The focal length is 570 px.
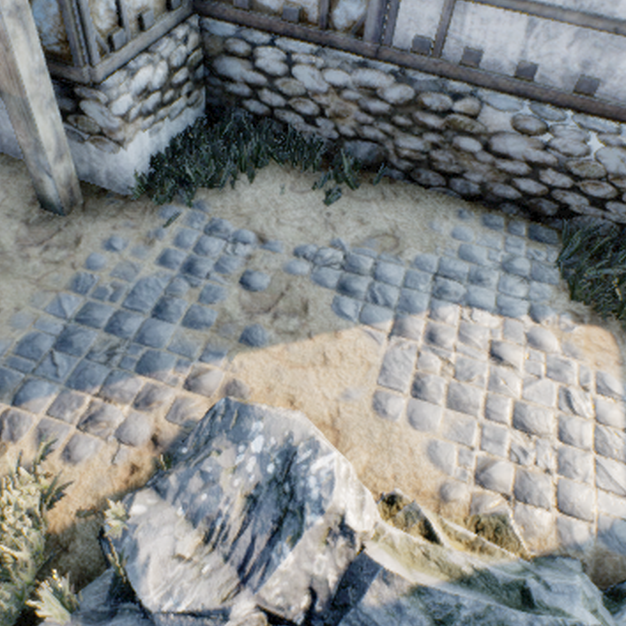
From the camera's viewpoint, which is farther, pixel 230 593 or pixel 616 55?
pixel 616 55

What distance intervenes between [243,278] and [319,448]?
1.94 meters

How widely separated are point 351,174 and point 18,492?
3.86 m

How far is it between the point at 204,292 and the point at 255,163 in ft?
5.50

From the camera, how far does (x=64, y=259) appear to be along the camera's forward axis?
14.8ft

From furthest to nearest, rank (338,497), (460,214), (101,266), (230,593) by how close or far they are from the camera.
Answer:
(460,214) → (101,266) → (338,497) → (230,593)

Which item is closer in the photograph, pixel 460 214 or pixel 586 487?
pixel 586 487

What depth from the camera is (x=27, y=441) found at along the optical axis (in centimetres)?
349

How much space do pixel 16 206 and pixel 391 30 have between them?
3.55m

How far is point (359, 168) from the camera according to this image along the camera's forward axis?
558cm

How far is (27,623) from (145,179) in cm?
358

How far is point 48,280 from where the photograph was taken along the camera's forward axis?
434cm

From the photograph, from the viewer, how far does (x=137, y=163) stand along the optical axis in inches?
195

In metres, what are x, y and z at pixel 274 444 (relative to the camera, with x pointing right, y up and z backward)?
(-0.22, -0.74, -3.18)

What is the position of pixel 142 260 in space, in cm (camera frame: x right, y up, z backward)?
(-141, 43, -457)

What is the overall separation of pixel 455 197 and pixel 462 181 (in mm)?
187

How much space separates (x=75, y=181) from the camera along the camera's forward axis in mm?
4763

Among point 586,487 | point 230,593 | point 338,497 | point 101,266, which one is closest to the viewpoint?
point 230,593

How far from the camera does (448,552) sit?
2.84 m

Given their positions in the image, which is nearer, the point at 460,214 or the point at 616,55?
the point at 616,55

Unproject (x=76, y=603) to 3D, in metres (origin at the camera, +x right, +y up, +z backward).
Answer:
(-1.12, -1.37, -2.61)

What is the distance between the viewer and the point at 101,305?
424cm

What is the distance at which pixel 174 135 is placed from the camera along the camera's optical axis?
17.7ft
